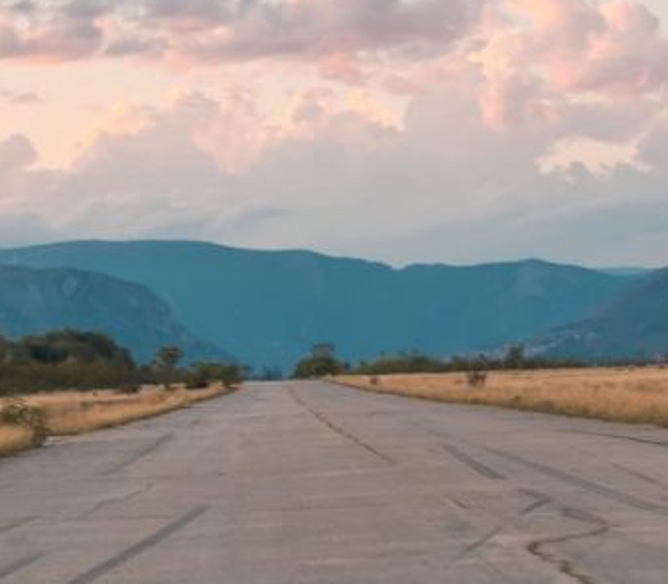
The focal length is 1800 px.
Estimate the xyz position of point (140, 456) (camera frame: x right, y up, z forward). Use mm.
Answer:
(-3273, -2807, 30938)

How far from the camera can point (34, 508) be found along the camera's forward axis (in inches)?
760

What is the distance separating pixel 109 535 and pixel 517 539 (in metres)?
3.80

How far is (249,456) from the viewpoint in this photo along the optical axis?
29.1m

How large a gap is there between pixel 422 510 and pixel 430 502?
89 centimetres

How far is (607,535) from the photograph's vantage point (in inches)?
525

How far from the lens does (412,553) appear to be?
12612 mm

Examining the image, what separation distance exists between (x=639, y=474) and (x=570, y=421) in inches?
809

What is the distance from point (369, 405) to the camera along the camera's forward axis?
66.5m

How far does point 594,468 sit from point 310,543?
8364 mm

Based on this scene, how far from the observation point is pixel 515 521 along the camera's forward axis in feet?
48.2

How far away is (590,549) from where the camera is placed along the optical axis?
1240 cm

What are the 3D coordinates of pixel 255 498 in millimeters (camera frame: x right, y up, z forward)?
(-832, -2184, 19156)

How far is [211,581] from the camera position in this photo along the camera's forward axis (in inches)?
456

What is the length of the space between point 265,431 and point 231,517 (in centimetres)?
2488

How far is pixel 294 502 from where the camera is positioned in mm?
18232

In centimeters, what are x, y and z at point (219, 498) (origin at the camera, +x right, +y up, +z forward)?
(-122, -221, 1940)
